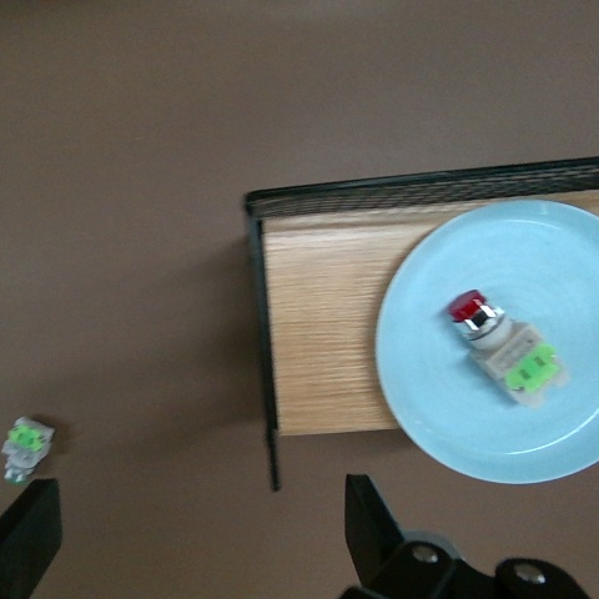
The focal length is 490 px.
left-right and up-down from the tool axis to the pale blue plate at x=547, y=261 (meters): 0.217 right and 0.077 up
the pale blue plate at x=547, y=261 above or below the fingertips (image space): above
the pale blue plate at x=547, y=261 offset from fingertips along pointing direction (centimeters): 16.3
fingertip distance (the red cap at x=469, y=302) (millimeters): 236
